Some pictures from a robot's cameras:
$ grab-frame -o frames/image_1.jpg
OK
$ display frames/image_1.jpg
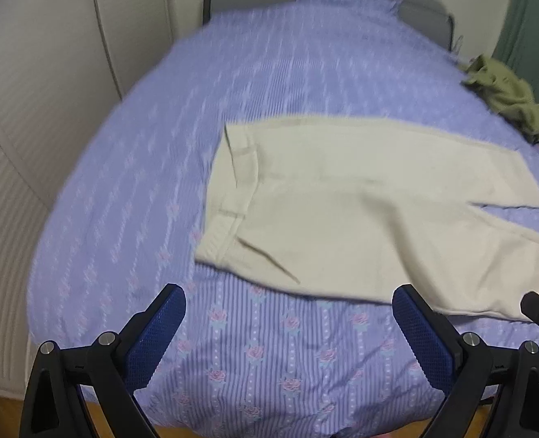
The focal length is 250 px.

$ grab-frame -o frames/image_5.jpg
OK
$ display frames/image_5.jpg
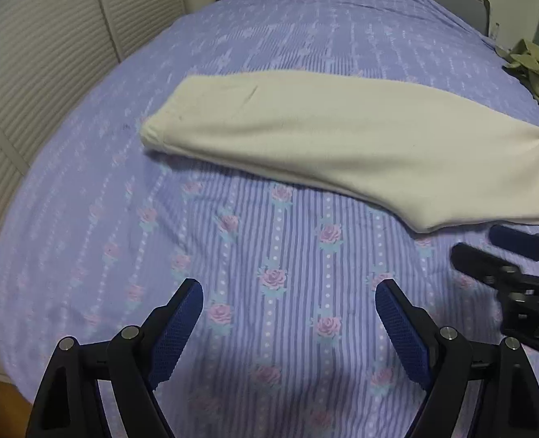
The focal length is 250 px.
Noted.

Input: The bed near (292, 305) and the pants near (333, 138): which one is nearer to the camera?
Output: The bed.
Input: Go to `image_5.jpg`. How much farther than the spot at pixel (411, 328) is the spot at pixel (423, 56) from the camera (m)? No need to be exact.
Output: 0.34m.
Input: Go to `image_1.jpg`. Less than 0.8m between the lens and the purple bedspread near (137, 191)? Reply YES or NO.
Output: YES.
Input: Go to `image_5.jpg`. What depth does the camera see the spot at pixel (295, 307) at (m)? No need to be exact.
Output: 0.20m.
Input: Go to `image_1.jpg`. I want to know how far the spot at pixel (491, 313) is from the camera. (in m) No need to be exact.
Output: 0.28m.
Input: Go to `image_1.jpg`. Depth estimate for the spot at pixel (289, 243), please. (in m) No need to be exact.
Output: 0.37m.
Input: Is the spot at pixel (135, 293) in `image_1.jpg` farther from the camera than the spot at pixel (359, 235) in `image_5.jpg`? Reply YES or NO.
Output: YES.
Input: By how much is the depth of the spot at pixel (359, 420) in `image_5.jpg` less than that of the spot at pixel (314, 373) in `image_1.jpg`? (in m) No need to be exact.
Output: 0.13m.
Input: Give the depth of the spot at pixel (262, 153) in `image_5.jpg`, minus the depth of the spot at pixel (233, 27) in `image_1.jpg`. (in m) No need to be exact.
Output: -0.82m.
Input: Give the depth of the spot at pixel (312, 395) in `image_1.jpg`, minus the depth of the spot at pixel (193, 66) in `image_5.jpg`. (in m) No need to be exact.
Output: -0.15m.
